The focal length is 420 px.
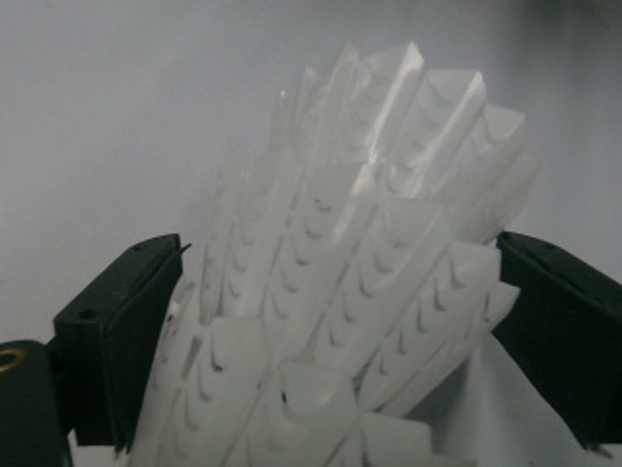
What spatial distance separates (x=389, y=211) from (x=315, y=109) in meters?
0.026

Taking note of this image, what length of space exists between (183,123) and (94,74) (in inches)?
1.90

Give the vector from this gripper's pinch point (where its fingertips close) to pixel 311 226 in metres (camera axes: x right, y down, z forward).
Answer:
(-0.005, -0.009, -0.046)

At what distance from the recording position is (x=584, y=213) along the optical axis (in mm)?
130

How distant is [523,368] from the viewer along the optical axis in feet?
0.284

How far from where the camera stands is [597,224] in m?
0.127

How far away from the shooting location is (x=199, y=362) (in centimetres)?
6.1

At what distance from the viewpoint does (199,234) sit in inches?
4.89

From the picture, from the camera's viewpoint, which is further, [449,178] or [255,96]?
[255,96]

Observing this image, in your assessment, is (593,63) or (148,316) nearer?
(148,316)

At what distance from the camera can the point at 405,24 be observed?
0.590ft

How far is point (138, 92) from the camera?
15.8cm

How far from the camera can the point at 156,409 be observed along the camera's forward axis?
0.062 meters

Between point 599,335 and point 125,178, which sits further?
point 125,178

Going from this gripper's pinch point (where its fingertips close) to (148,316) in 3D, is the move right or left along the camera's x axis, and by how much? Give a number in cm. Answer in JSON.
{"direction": "left", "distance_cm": 3.5}

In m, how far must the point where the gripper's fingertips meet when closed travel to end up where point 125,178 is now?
0.075

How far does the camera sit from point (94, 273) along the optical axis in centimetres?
11.8

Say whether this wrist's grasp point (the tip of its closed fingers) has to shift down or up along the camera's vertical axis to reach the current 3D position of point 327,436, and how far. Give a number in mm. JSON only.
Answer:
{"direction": "down", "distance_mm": 19}

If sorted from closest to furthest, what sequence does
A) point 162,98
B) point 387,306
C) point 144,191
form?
point 387,306 < point 144,191 < point 162,98

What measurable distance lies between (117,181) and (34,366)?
0.291 ft

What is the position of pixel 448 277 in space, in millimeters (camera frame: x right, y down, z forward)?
(21, 7, 67)

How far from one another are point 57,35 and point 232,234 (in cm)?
16.3

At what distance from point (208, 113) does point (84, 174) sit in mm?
48

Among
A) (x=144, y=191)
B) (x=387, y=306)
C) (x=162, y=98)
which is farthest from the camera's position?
(x=162, y=98)

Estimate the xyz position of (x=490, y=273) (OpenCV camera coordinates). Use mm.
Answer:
(29, 6, 68)

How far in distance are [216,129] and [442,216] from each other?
104 mm

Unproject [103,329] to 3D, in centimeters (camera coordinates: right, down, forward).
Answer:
(-3.2, 1.5, 6.3)
